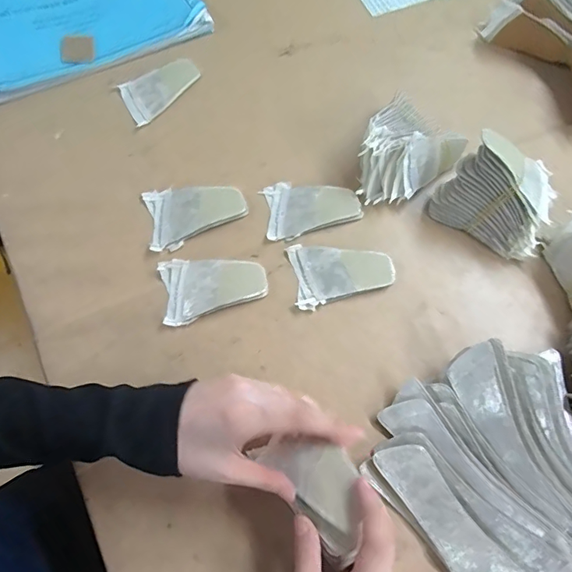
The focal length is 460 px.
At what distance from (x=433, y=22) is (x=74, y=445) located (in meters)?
0.595

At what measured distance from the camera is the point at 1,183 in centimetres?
46.2

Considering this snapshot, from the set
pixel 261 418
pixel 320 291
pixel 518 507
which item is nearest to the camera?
pixel 261 418

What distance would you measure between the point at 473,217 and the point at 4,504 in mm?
550

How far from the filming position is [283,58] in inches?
21.27

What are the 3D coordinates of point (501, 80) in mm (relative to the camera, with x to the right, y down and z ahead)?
(251, -239, 539)

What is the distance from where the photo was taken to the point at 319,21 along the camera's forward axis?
555mm

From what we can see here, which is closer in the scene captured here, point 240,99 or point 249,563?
point 249,563

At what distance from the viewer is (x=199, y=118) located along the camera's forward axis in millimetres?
501

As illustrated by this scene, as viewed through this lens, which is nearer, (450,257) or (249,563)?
(249,563)

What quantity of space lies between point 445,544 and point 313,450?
0.425 feet

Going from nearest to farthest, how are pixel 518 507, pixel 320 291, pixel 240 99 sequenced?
pixel 518 507
pixel 320 291
pixel 240 99

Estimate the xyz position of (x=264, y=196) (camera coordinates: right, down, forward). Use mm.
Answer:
(-22, -92, 476)

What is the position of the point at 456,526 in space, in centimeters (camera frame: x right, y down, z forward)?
(13.1, 18.5, 35.6)

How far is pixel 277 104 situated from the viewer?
1.699 feet

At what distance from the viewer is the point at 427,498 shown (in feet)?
1.195

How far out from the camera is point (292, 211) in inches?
18.25

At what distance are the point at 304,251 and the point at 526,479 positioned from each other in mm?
263

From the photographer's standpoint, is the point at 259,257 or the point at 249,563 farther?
the point at 259,257

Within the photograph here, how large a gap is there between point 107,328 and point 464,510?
0.333 metres

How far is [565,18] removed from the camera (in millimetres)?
522

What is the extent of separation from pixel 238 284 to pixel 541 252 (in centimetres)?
30.4

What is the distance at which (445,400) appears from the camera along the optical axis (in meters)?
0.389
